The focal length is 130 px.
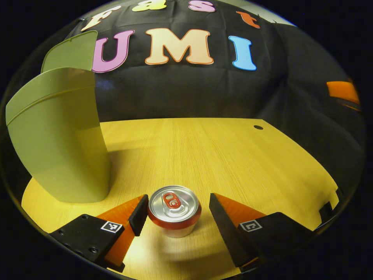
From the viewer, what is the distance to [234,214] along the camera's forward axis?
0.089m

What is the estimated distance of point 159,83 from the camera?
552 mm

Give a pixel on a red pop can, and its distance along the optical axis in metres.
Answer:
(174, 210), 0.109 metres

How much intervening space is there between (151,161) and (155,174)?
57 mm

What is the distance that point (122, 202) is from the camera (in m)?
0.203

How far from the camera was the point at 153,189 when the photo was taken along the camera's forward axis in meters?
0.244

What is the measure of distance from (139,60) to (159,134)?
0.441 metres

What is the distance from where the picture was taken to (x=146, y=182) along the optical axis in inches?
10.29

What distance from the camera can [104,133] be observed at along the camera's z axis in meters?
0.478

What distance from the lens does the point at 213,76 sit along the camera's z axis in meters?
0.550

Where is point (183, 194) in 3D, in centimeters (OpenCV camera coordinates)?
(-0.3, 6.8, 12.5)

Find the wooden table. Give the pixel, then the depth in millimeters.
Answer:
(204,155), 362 millimeters

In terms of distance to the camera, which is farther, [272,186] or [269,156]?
[269,156]

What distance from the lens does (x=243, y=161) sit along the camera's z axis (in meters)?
0.335

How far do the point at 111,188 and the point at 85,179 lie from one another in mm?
93

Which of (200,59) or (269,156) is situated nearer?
(269,156)

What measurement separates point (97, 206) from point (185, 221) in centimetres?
21.1

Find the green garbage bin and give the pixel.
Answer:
(60,151)

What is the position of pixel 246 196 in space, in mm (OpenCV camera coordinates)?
(135, 140, 226)

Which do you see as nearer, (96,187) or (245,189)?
(96,187)
